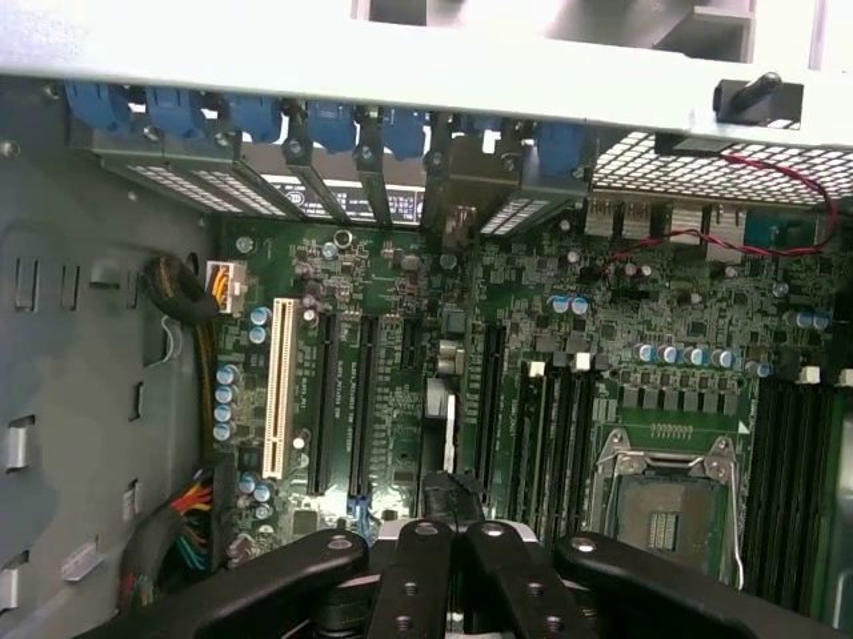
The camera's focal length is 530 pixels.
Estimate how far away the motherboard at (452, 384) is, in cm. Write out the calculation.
Physical size ≈ 31.7 cm
Opposite edges: (219, 367), (841, 415)
Apparent size = √((841 − 219)² + (415 − 367)²) = 624 px
Distance = focal length × physical size ÷ apparent size = 530 × 31.7 ÷ 624 = 26.9 cm
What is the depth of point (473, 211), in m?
0.191
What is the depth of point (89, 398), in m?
0.171
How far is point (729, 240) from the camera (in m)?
0.235
